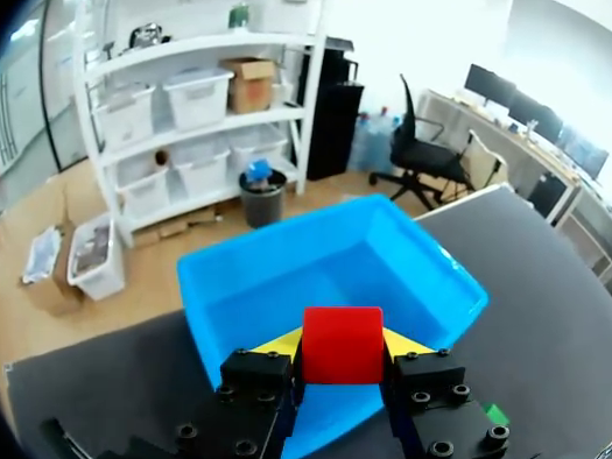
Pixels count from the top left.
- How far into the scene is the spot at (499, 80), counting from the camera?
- The distance from the camera to the spot at (499, 80) is 171 cm.
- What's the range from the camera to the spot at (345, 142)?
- The camera is separated from the spot at (345, 142) by 161 cm.
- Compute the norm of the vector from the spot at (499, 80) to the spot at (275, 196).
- The estimated distance from the spot at (275, 196) to the spot at (499, 80) is 274 cm.
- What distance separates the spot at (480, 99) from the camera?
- The depth of the spot at (480, 99) is 201 cm.
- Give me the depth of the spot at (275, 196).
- In camera coordinates, the spot at (275, 196) has a depth of 122 cm.
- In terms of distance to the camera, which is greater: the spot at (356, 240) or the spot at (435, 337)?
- Comparing the spot at (435, 337) and the spot at (356, 240), the more distant object is the spot at (356, 240).
